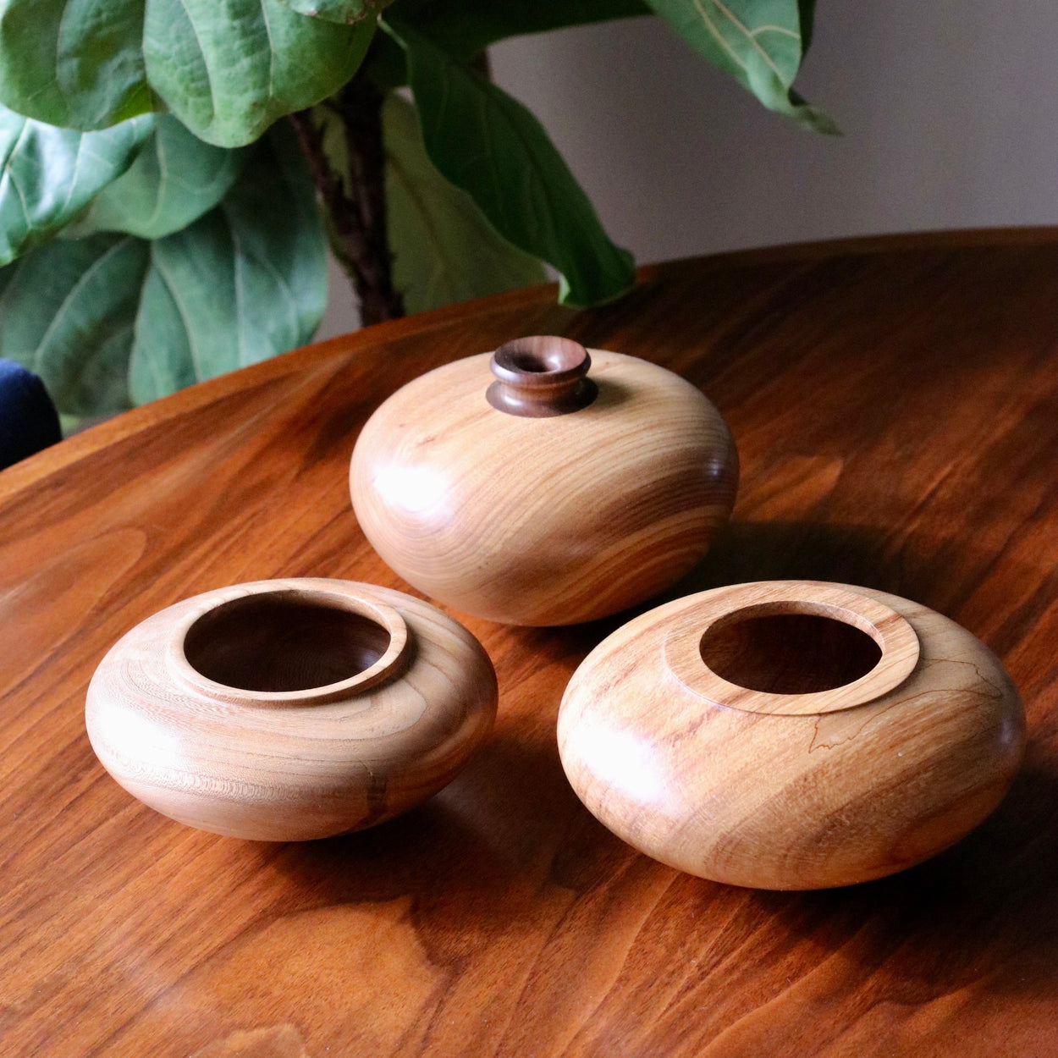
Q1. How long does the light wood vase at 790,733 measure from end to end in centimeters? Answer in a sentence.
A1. The true length of the light wood vase at 790,733, not its pixel size, is 15.7 cm.

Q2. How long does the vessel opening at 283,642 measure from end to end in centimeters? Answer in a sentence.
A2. The true length of the vessel opening at 283,642, not its pixel size, is 8.0 cm.

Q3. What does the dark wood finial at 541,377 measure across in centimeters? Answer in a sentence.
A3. A grasp on the dark wood finial at 541,377 requires a jaw opening of about 4.3 cm.

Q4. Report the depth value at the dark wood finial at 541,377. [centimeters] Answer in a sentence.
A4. The dark wood finial at 541,377 has a depth from the camera of 78.8 cm.

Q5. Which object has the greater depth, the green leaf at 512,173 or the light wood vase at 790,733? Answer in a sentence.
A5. Between the green leaf at 512,173 and the light wood vase at 790,733, the greater distance from the camera belongs to the green leaf.

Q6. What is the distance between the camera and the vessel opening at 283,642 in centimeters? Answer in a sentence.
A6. Looking through the camera, the vessel opening at 283,642 is about 76.6 cm away.

